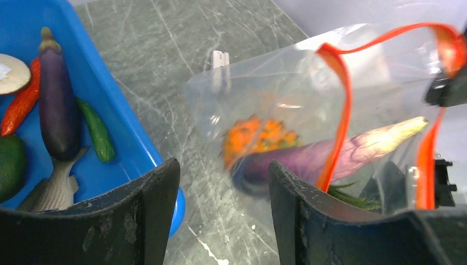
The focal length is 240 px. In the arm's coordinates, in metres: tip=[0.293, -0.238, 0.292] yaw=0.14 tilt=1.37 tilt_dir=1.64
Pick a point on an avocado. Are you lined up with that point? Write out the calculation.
Avocado: at (14, 159)
Going straight down, the gripper lands at: (175, 219)
Gap right in the picture ~ -0.220 m
Gap up in the picture ~ 0.056 m
Picture right, in the arm's axes = (cos(yaw), sin(yaw)) = (cos(0.14), sin(0.14)) = (0.990, 0.140)
Picture up, in the arm's axes = (-sin(yaw), cos(yaw)) = (-0.140, 0.990)
Move = gap right * picture right + gap up * picture up = -0.220 * (0.990, 0.140) + 0.056 * (-0.140, 0.990) = (-0.226, 0.025) m
Target = tip + move = (0.293, -0.238) + (-0.226, 0.025) = (0.067, -0.213) m
Distance to move = sqrt((-0.226)**2 + 0.025**2) = 0.227 m
Lined up (within 0.02 m)? 0.227 >= 0.02, so no
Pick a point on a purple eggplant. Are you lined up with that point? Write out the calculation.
Purple eggplant: at (59, 114)
Going straight down, the gripper lands at: (175, 219)
Gap right in the picture ~ -0.189 m
Gap up in the picture ~ 0.129 m
Picture right, in the arm's axes = (cos(yaw), sin(yaw)) = (cos(0.14), sin(0.14)) = (0.990, 0.140)
Picture up, in the arm's axes = (-sin(yaw), cos(yaw)) = (-0.140, 0.990)
Move = gap right * picture right + gap up * picture up = -0.189 * (0.990, 0.140) + 0.129 * (-0.140, 0.990) = (-0.205, 0.101) m
Target = tip + move = (0.293, -0.238) + (-0.205, 0.101) = (0.088, -0.137) m
Distance to move = sqrt((-0.205)**2 + 0.101**2) = 0.229 m
Lined up (within 0.02 m)? 0.229 >= 0.02, so no
